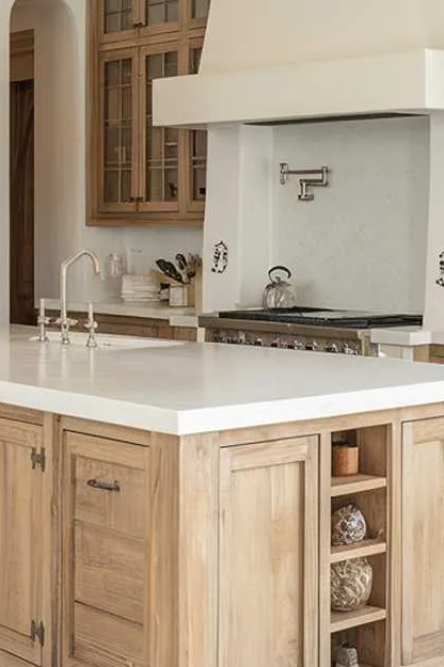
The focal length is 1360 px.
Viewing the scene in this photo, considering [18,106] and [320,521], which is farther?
[18,106]

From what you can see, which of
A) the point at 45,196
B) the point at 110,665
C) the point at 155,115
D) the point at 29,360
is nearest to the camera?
the point at 110,665

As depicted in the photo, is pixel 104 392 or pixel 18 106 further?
pixel 18 106

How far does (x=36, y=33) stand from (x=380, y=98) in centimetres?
348

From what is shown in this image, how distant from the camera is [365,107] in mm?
5693

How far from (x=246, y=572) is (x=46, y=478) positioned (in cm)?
61

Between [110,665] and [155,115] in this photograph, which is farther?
[155,115]

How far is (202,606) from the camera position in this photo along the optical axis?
3.19m

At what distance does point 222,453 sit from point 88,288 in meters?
5.17

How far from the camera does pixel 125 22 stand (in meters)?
7.80

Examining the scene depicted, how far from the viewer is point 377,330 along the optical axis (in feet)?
19.0

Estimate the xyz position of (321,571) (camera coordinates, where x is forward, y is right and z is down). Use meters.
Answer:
(3.46, 0.25, 0.59)

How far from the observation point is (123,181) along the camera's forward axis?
309 inches

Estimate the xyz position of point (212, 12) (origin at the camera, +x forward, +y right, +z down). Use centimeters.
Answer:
(664, -4, -159)

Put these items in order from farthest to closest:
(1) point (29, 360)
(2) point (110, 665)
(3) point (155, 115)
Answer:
(3) point (155, 115), (1) point (29, 360), (2) point (110, 665)

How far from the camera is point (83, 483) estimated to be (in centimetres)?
348

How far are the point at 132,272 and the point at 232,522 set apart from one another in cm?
503

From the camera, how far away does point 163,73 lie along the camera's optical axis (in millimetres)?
7515

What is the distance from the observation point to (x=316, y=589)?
136 inches

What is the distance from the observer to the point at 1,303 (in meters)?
8.01

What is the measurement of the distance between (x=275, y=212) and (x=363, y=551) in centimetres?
364

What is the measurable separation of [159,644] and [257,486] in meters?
0.43

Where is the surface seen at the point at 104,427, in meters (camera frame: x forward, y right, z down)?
(3.39, -0.29, 0.23)
